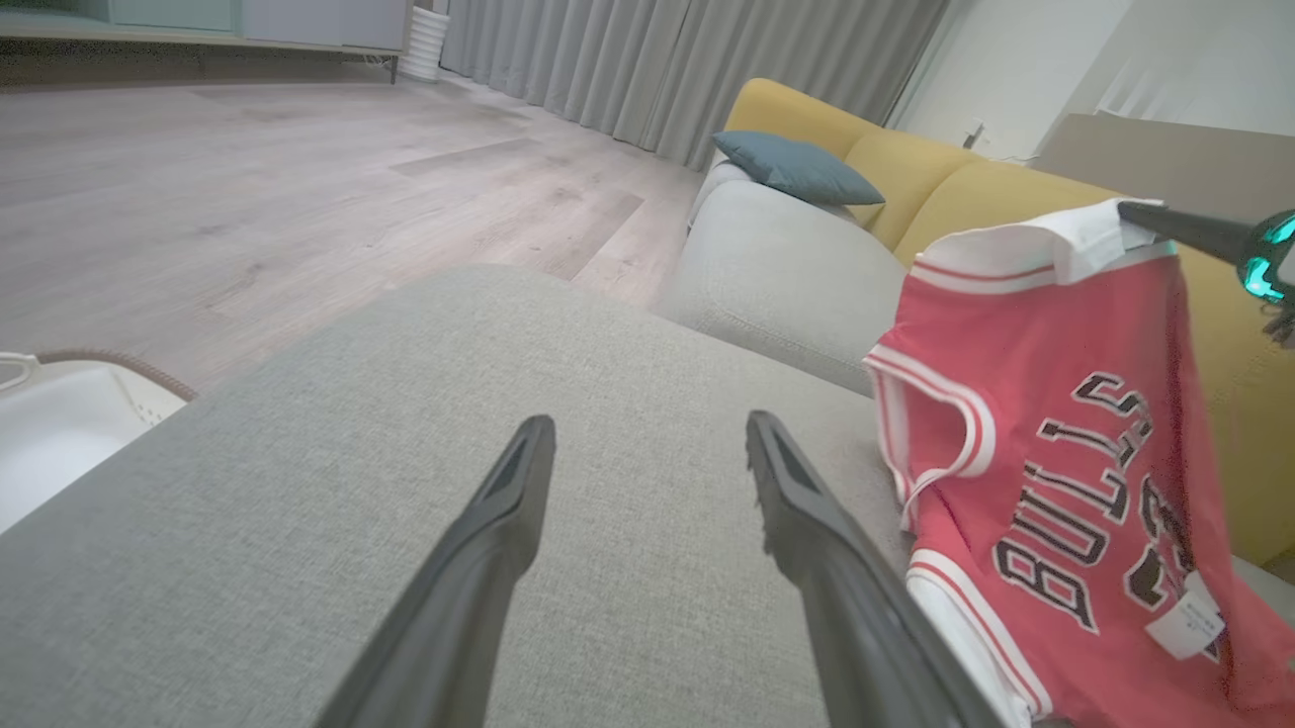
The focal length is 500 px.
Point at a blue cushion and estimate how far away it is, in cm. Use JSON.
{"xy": [789, 165], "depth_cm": 157.4}
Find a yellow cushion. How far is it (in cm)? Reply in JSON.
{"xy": [905, 163], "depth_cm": 171.1}
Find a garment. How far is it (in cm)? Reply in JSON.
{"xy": [1049, 451], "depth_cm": 28.7}
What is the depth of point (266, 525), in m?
0.196
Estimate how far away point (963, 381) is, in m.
0.314
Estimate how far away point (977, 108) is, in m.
2.013
